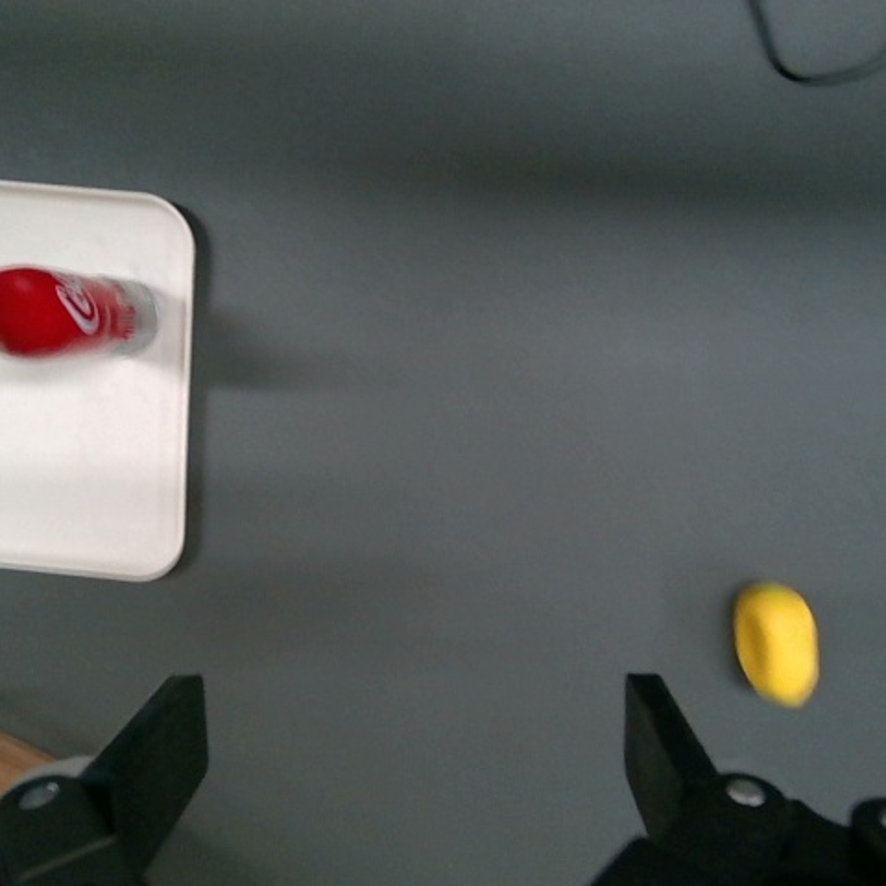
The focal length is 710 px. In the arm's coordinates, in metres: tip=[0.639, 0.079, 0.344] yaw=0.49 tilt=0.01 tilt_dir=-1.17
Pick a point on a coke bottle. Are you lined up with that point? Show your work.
Coke bottle: at (24, 311)
Spot straight below the gripper: (440, 451)
Offset right in the image ≈ -0.206 m
Offset up in the image ≈ 0.096 m
Image right, in the arm's axes = (cos(yaw), sin(yaw)) = (cos(0.49), sin(0.49)) = (0.882, 0.471)
Image up, in the arm's axes = (-sin(yaw), cos(yaw)) = (-0.471, 0.882)
Move = offset right × image right + offset up × image up = -0.206 × (0.882, 0.471) + 0.096 × (-0.471, 0.882) = (-0.227, -0.012) m
Target = tip + move = (0.639, 0.079) + (-0.227, -0.012) = (0.412, 0.067) m
Length of the move = √((-0.227)² + (-0.012)²) = 0.227 m
Lined up (within 0.02 m)? 0.227 ≥ 0.02, so no
